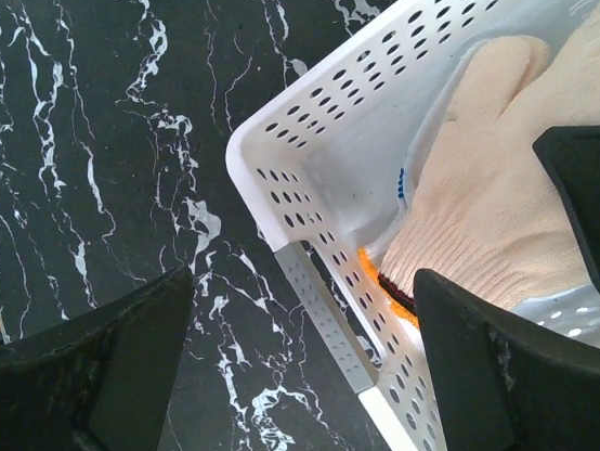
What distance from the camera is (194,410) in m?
0.330

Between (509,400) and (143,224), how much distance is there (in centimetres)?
31.3

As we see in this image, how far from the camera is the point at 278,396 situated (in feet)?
1.006

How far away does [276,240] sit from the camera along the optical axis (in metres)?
0.206

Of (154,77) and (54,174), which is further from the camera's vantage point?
(54,174)

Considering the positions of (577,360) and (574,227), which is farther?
(574,227)

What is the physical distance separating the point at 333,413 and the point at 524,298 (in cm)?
15.2

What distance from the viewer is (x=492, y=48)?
9.06 inches

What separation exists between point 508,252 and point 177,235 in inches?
9.22

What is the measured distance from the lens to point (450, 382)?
11.3 centimetres

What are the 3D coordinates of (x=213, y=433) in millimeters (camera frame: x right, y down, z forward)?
(-66, 159, 325)

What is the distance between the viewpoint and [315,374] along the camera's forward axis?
29.7cm

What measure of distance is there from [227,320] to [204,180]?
4.21 inches

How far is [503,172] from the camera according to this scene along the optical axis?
21.2 centimetres

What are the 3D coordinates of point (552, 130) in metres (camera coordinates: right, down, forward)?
(0.108, -0.040, 0.178)

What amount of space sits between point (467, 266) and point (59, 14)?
15.38 inches

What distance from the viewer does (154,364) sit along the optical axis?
114 mm

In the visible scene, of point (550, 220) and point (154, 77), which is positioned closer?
point (550, 220)

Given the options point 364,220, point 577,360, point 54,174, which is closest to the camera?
point 577,360

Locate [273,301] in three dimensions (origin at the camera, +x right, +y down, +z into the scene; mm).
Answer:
(-19, 55, 307)

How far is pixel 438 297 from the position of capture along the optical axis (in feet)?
0.402

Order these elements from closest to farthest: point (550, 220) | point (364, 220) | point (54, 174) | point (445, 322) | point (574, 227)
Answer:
point (445, 322) → point (574, 227) → point (550, 220) → point (364, 220) → point (54, 174)

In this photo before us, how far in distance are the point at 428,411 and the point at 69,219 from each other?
321 mm
